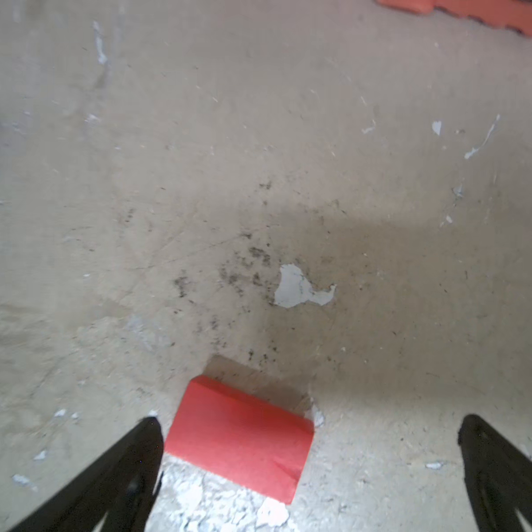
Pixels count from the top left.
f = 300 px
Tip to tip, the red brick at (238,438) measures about 5.9 centimeters.
